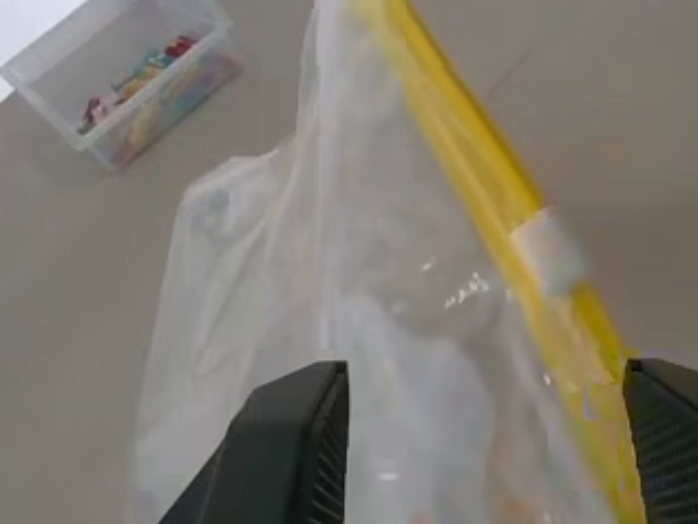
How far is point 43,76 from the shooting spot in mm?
636

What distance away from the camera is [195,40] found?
59.6 cm

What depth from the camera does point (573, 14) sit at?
39.3cm

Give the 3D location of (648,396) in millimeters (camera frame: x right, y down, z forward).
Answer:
(32, 15, 93)

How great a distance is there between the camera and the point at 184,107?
558 millimetres

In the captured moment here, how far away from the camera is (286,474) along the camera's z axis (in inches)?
2.87

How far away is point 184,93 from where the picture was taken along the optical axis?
1.848 feet

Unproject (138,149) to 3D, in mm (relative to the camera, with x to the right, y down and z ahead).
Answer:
(-126, -67, 554)

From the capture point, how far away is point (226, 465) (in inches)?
2.94

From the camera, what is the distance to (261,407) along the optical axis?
85mm

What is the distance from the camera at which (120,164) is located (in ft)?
1.81
